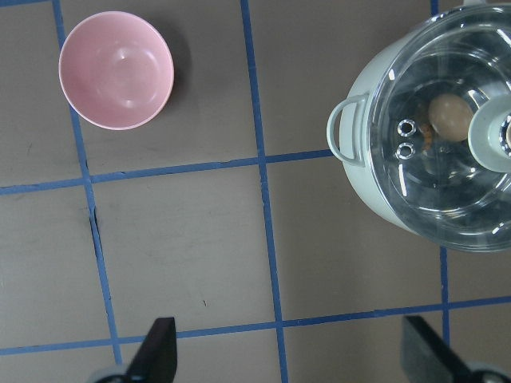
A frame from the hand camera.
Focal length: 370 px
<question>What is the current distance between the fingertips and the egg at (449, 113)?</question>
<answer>The separation between the fingertips and the egg at (449, 113) measures 0.355 metres.</answer>
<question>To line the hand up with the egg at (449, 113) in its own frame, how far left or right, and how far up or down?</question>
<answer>To center the egg at (449, 113) on the tool axis, the gripper moves 0.203 metres right and 0.119 metres up.</answer>
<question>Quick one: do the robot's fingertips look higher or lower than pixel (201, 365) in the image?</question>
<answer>In the image, the robot's fingertips appear higher than pixel (201, 365).</answer>
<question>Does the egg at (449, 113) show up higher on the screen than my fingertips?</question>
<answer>Yes.</answer>
